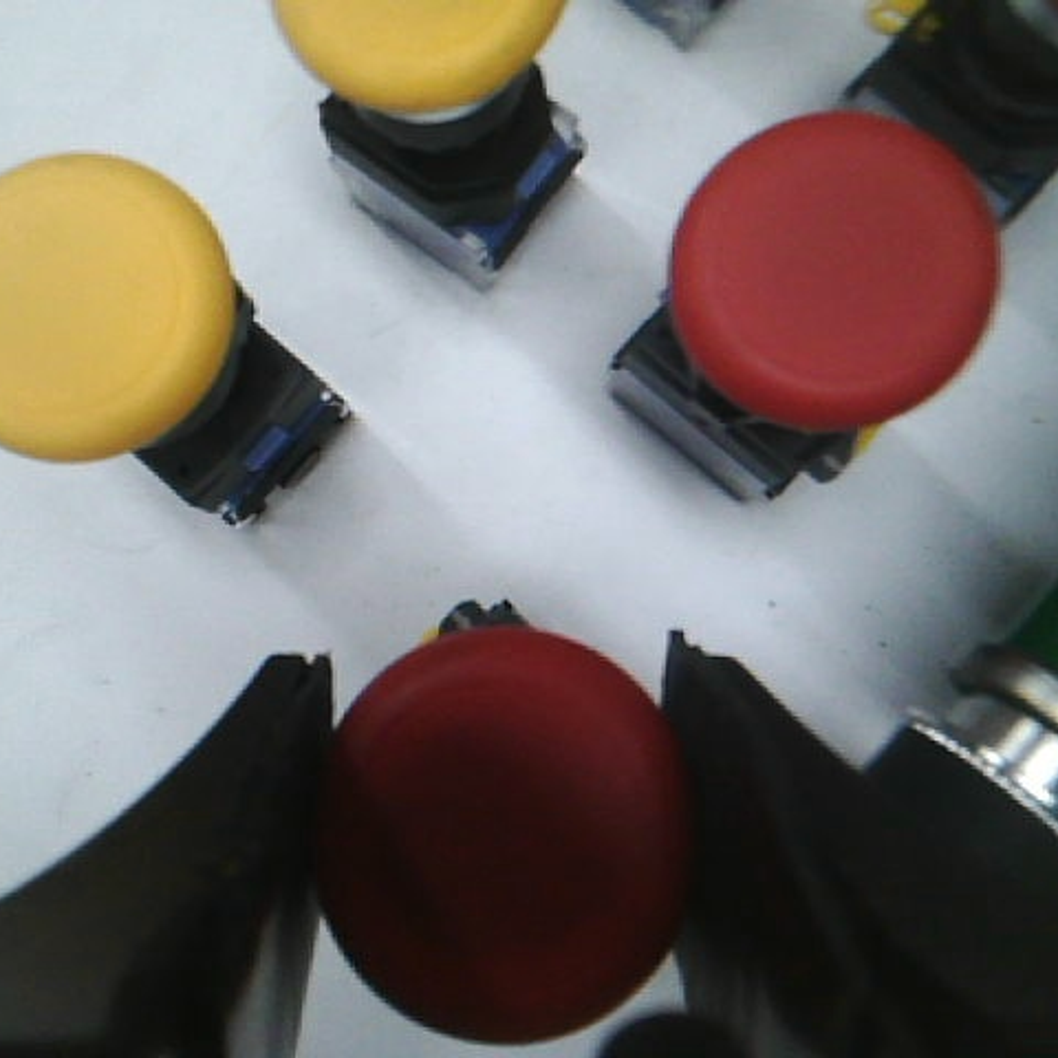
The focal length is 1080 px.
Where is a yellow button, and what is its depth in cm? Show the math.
Pixel: (80, 285)
Edge pixels: (78, 155), (78, 459)
Span in the image = 459 - 155 = 304 px
Physical span ≈ 3.7 cm
Distance = focal length × physical span / span in the image = 1080 × 3.7 / 304 = 13.1 cm
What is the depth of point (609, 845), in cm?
10.2
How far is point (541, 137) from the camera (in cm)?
17.4
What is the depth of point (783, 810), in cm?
8.5
